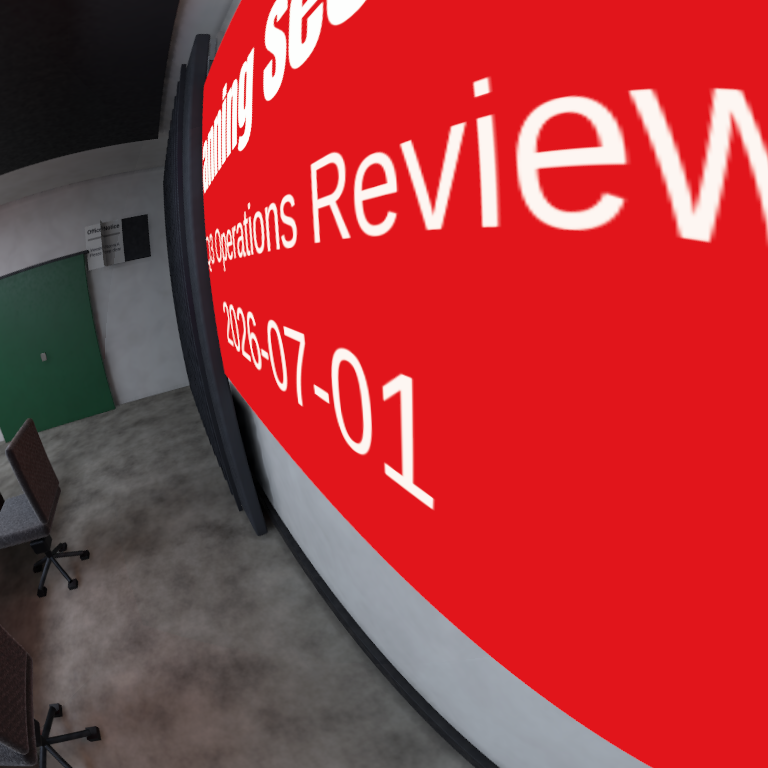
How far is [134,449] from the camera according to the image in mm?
3041

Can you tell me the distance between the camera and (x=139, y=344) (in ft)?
13.574

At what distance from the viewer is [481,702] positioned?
0.670 m

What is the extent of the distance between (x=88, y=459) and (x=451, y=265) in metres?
4.151

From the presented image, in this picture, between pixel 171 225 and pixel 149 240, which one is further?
pixel 149 240

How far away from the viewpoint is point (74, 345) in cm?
344.8

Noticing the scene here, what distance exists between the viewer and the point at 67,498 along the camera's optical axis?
2.189m

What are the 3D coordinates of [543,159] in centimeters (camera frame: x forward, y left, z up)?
(20.5, -11.6, 16.3)

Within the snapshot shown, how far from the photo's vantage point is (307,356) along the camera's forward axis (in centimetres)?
65.9

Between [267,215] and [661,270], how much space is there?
725 millimetres

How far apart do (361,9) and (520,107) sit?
1.039ft

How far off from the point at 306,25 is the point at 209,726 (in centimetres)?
220.8

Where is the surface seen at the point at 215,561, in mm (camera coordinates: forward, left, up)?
(1828, 1032, -1087)

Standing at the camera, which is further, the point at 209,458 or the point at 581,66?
the point at 209,458

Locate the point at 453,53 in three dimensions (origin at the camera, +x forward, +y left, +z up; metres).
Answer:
(0.221, -0.063, 0.302)

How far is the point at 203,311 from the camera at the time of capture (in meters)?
1.530

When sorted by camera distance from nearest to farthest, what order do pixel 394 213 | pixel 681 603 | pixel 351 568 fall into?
pixel 681 603 → pixel 394 213 → pixel 351 568

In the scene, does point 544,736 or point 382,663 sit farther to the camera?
point 382,663

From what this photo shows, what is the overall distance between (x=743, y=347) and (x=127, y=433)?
180.00 inches

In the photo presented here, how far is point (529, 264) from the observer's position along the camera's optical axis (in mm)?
246

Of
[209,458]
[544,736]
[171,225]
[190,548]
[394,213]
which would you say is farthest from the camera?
[209,458]

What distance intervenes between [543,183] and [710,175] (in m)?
0.122

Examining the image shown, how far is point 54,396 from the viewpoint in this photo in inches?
133.47
